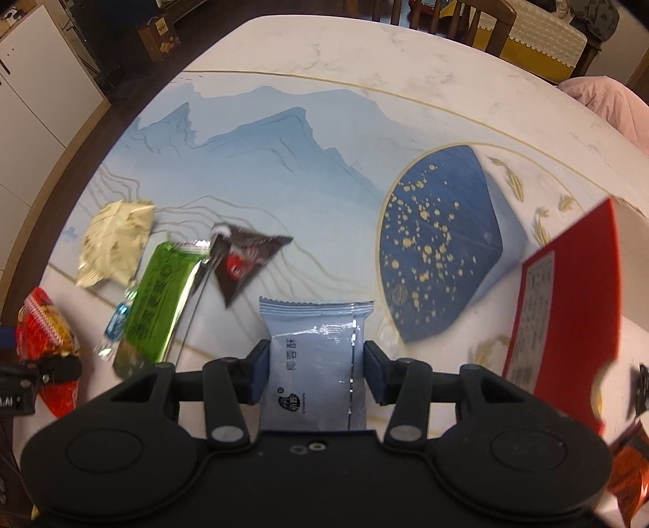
Q1. What distance is the pale blue snack packet located at (314, 358) from the camera at? Roughly is fine. Reply in plain English.
A1. It's 134 millimetres away.

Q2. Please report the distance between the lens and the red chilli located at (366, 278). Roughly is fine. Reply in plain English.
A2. There isn't a red chilli in this view.

Q3. Locate a dark blue fan motif with one point.
A3. (438, 244)

Q4. Is a round table visible?
A4. Yes

Q5. Report the depth value at the red box located at (568, 321). Roughly is fine. Reply in plain English.
A5. The red box located at (568, 321) sits about 127 millimetres away.

